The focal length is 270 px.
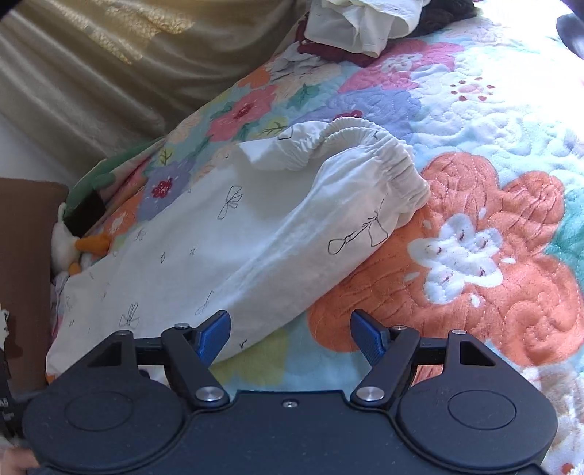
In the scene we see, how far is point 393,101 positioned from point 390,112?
0.067 ft

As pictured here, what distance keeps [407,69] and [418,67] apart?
0.047ft

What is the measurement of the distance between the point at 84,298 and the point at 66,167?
813 millimetres

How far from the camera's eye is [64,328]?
1.230 feet

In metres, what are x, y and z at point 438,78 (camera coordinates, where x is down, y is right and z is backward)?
(-0.194, 0.164, -0.220)

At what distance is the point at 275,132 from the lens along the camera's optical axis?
0.333 meters

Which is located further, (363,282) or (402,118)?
(402,118)

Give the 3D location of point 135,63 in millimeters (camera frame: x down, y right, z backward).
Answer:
(-592, -479, -588)

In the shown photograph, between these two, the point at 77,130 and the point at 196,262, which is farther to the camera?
the point at 77,130

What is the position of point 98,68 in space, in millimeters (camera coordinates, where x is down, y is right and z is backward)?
(-627, -650, -585)

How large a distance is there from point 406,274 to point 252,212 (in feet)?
0.533

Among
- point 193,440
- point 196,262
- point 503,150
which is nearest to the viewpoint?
point 193,440

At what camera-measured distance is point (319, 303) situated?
185 millimetres

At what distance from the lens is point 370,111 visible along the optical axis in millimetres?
253

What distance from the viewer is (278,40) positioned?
59.1 cm

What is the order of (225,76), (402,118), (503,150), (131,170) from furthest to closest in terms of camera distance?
(225,76) > (131,170) > (402,118) > (503,150)

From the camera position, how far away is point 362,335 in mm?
112

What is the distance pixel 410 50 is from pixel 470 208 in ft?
0.915

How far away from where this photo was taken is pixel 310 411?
0.053 meters

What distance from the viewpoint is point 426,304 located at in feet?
0.469

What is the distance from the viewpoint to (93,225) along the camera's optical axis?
57.7cm

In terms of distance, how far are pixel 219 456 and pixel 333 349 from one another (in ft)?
0.441
